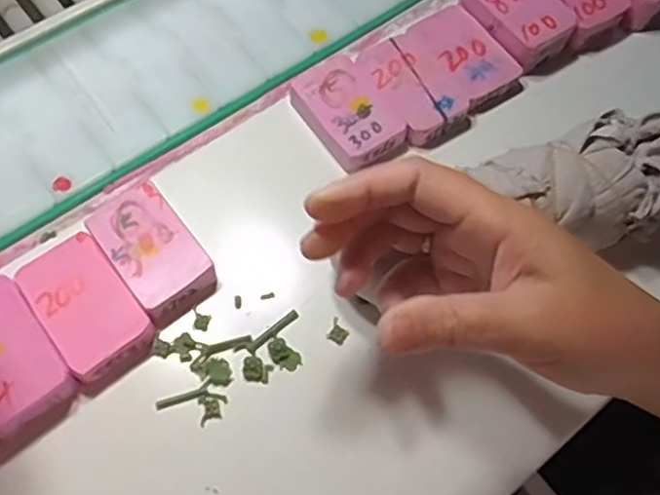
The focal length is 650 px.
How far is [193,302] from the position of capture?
349 millimetres

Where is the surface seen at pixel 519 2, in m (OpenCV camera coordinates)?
(0.122, -0.160, 0.420)

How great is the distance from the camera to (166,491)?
1.029 ft

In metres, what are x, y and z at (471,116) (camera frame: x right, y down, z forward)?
(0.090, -0.085, 0.417)

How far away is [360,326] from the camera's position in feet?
1.156

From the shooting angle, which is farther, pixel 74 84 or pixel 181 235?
pixel 74 84

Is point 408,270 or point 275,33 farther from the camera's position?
point 275,33

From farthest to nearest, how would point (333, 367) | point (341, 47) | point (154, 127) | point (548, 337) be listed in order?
point (341, 47)
point (154, 127)
point (333, 367)
point (548, 337)

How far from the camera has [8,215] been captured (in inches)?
14.01

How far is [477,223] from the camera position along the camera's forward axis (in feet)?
0.822

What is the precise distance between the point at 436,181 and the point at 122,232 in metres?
0.180

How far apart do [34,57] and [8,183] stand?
94 millimetres

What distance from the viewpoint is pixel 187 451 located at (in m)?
0.320

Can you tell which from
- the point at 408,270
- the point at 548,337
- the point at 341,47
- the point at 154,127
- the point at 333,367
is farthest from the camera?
the point at 341,47

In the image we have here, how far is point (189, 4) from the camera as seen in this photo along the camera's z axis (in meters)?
0.429

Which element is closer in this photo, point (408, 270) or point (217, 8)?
point (408, 270)

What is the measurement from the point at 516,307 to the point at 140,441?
7.68 inches

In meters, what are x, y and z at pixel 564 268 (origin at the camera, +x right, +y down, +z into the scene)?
(0.086, 0.007, 0.246)

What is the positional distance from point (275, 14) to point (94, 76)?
0.416 ft

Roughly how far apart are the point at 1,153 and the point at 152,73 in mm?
104

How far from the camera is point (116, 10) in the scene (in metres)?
0.423

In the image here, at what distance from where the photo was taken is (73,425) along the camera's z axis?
32.3 cm

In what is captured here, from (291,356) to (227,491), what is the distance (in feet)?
0.235
